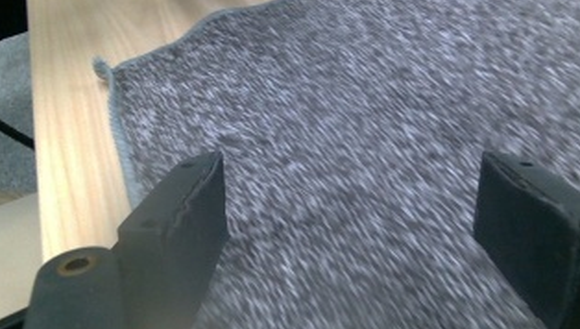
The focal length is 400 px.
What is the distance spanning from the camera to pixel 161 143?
196 mm

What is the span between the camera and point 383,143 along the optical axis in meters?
0.17

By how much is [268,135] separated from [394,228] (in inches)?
2.81

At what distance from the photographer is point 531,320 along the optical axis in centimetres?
12.1

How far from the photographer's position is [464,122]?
16.6cm

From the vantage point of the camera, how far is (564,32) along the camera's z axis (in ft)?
0.61

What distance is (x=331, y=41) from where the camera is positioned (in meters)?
0.21

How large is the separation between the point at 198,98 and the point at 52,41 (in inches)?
5.18

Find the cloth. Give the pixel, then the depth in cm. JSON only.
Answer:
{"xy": [386, 89], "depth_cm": 18.5}

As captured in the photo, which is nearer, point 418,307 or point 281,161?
point 418,307

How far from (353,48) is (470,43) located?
58 mm

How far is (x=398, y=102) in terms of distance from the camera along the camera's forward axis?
0.18m

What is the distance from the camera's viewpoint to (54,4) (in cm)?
29.8

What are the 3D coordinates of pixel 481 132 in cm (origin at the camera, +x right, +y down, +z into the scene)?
(8.0, -1.3, 16.2)

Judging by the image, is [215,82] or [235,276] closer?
[235,276]

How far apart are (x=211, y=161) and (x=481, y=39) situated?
6.29 inches

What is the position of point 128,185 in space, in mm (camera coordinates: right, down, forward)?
(-72, 9, 185)

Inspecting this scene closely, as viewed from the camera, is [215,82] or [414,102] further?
[215,82]
